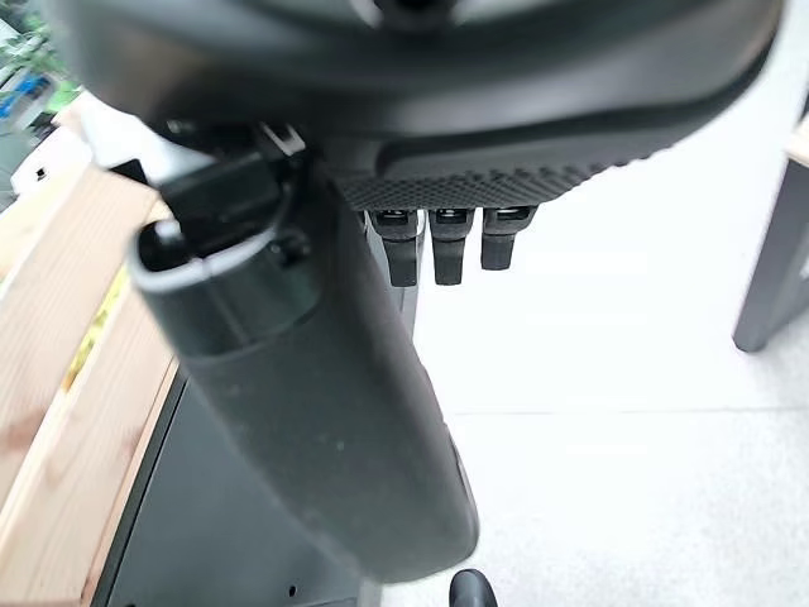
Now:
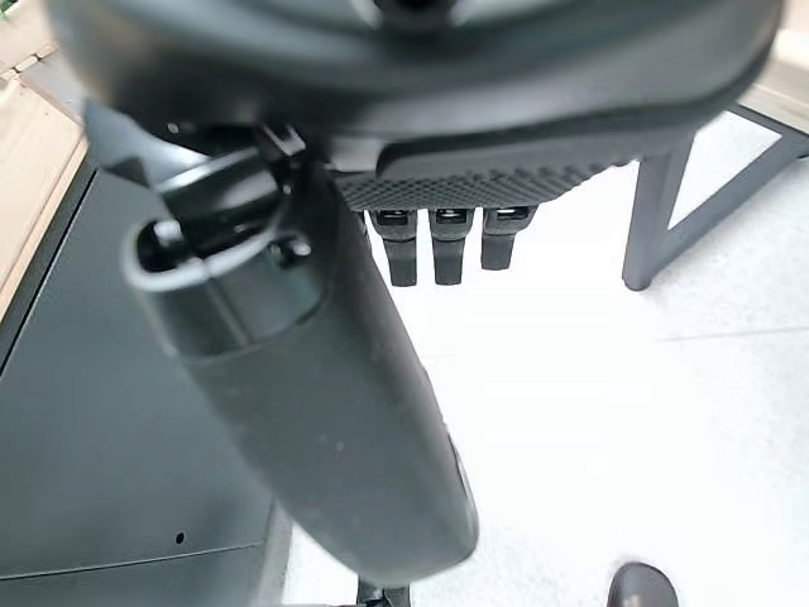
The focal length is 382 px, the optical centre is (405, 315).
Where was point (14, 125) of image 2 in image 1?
hidden
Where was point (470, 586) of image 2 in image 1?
out of view
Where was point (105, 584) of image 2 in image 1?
out of view
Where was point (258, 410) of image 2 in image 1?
on the gripper
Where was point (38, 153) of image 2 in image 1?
hidden
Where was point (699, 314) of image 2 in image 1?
out of view
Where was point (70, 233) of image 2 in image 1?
hidden
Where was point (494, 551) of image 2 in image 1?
out of view
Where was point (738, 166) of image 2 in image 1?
out of view
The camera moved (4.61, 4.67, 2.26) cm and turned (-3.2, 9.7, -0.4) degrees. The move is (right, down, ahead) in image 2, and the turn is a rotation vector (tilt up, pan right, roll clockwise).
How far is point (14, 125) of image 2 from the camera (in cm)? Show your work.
In image 1: hidden, so can't triangulate
Estimated depth ≈ 32.5 cm
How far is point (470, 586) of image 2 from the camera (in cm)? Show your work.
In image 1: out of view, so can't triangulate
Estimated depth ≈ 47.0 cm
